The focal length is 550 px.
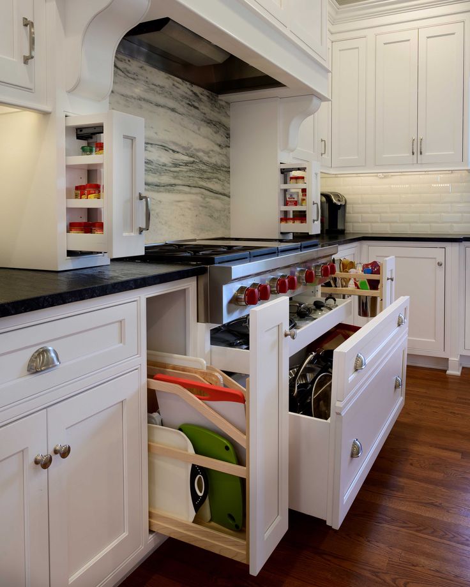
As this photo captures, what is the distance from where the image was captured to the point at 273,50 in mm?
2391

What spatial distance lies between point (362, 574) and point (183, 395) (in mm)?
728

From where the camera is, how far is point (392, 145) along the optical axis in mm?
3918

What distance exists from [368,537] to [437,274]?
2228 mm

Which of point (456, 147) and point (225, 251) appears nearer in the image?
point (225, 251)

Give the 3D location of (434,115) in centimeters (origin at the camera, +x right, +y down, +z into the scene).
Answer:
(136, -122, 376)

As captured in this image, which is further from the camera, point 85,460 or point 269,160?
point 269,160

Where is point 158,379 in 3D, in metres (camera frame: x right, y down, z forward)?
(-0.22, 0.24, 1.55)

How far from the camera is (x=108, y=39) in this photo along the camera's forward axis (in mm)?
1650

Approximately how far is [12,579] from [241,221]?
240 cm

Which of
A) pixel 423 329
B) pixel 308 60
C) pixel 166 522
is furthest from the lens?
pixel 423 329

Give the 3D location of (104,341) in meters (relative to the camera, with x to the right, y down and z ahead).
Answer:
(-0.32, 0.12, 1.34)

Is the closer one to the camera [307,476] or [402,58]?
[307,476]

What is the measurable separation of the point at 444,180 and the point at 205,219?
6.68 ft

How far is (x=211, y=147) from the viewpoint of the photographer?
301 centimetres

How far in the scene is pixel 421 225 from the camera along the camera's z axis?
13.5ft

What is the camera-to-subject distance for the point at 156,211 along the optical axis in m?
2.52

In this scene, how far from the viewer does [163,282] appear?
1.56m

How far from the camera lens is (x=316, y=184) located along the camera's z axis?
322cm

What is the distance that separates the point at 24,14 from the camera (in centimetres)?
147

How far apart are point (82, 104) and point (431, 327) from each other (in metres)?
2.75

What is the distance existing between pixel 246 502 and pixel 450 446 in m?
1.39

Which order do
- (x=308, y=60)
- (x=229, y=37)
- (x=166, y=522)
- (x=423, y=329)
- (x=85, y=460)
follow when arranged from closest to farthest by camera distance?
(x=85, y=460)
(x=166, y=522)
(x=229, y=37)
(x=308, y=60)
(x=423, y=329)
